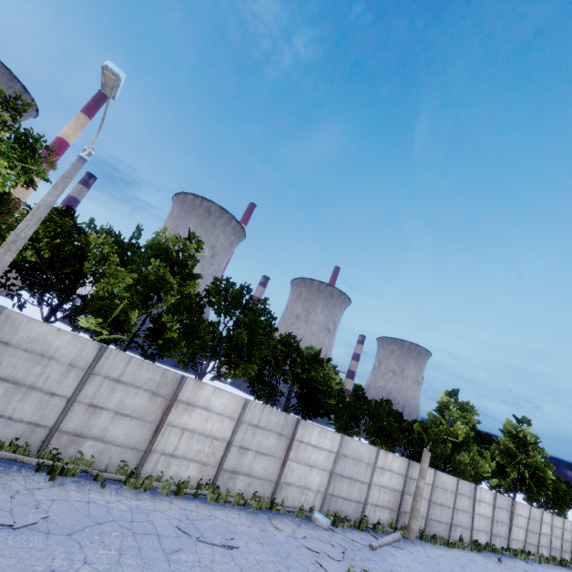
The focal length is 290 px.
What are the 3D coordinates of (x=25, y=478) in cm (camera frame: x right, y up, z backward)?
(-704, -521, -789)

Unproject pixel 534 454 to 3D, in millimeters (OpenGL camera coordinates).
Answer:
(25573, -17363, -29978)

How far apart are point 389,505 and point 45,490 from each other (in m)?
16.8

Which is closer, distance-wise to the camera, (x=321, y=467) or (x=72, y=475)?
(x=72, y=475)

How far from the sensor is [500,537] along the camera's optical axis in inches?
889

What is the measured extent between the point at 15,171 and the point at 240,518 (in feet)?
53.4

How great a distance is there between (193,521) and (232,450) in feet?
10.4

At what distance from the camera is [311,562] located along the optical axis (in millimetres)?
9629

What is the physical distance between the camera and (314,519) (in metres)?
12.9

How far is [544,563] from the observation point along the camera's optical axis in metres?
24.4

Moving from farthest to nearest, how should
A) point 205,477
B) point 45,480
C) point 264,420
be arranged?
1. point 264,420
2. point 205,477
3. point 45,480

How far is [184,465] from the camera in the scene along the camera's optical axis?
11.2m

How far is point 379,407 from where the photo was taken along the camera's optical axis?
868 inches

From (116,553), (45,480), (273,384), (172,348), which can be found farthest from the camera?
(273,384)

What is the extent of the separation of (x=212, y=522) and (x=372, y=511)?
10.7 metres

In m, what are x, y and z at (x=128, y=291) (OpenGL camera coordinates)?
(-7.59, -0.26, -14.10)

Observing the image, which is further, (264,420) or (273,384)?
(273,384)

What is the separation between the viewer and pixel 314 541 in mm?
11215

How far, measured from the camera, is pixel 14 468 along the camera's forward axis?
8117 mm

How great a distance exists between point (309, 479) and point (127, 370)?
995cm

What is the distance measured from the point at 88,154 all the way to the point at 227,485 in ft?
43.0

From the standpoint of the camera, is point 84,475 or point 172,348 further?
point 172,348

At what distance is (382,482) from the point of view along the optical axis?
16.6 m
